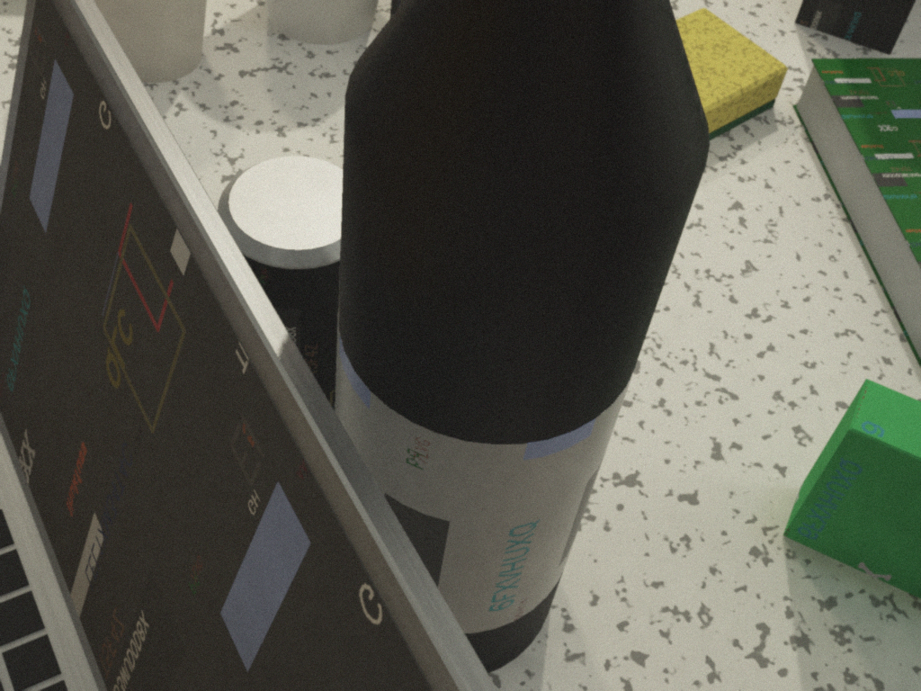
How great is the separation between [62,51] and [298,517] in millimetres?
182

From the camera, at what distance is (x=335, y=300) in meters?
0.397

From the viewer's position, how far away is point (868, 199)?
595mm

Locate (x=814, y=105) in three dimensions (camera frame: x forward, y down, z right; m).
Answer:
(0.647, -0.134, 0.197)

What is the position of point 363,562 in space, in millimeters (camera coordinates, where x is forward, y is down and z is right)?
(252, 47, -21)

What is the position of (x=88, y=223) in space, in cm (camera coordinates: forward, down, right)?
(36.1, -3.8, -11.6)

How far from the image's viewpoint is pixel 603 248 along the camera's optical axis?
0.842 feet

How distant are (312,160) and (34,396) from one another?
13.4 cm

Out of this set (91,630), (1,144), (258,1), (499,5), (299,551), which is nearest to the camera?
(499,5)

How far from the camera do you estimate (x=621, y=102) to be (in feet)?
0.798

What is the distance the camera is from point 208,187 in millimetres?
580

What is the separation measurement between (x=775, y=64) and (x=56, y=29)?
417 millimetres

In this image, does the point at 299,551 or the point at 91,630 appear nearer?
the point at 299,551

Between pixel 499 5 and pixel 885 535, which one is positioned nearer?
pixel 499 5

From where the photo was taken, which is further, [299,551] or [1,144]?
[1,144]

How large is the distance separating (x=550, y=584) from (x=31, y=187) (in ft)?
0.743

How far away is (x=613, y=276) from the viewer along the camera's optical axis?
26.7cm

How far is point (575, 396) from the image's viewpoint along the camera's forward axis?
30.2 centimetres

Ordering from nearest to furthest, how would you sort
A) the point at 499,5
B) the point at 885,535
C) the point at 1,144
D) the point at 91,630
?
the point at 499,5, the point at 91,630, the point at 885,535, the point at 1,144

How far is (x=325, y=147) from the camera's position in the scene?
608 millimetres

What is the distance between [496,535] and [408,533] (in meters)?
0.027

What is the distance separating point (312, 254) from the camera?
1.240 ft

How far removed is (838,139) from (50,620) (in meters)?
0.456
